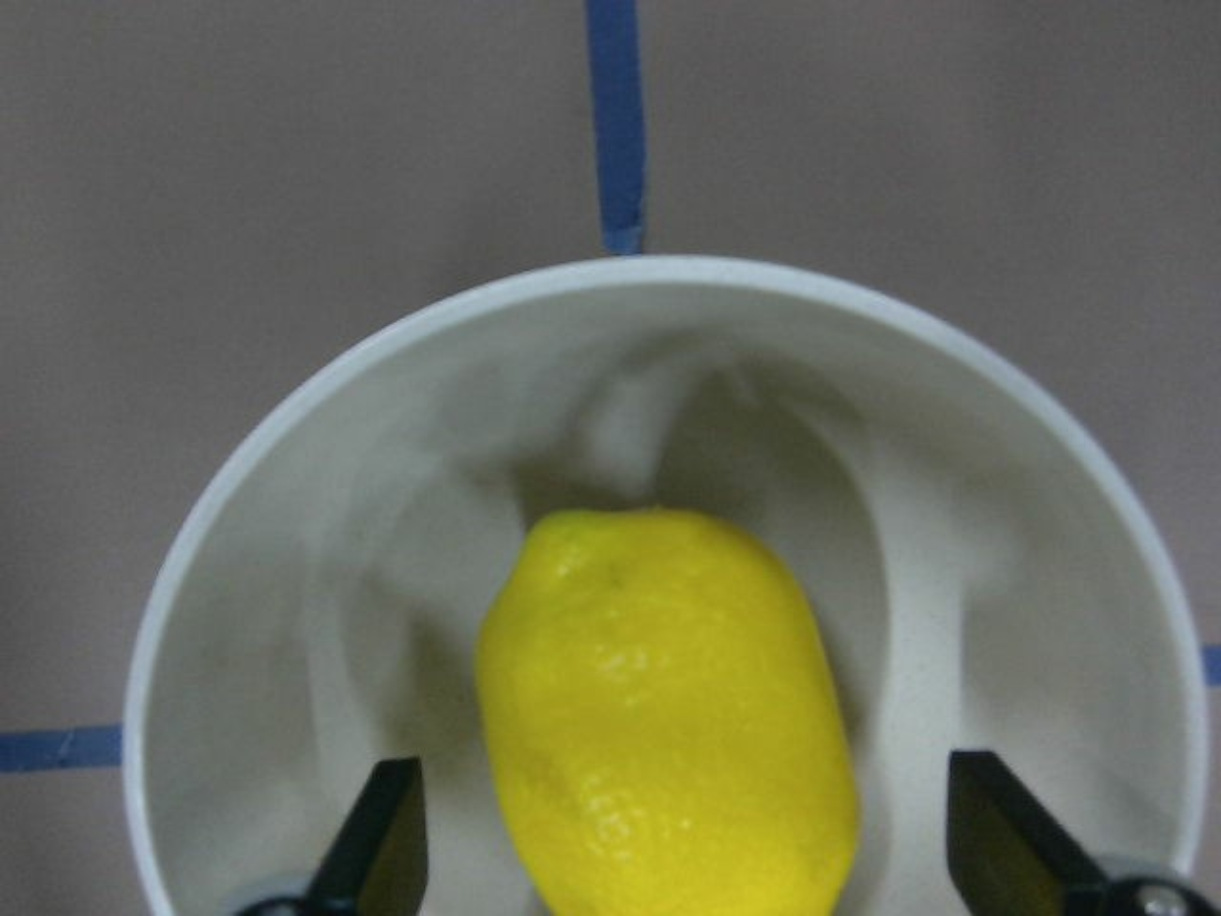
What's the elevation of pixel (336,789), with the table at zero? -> 1.5 inches
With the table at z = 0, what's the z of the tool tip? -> 1.5 inches
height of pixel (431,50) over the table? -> 0.0 inches
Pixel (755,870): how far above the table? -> 2.4 inches
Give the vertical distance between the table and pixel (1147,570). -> 2.9 inches
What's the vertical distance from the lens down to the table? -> 7.2 inches
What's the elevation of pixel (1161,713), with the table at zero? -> 2.7 inches
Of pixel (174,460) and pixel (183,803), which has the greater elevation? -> Pixel (183,803)
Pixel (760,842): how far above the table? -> 2.4 inches
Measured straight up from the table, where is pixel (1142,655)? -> 2.6 inches
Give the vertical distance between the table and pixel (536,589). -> 1.9 inches
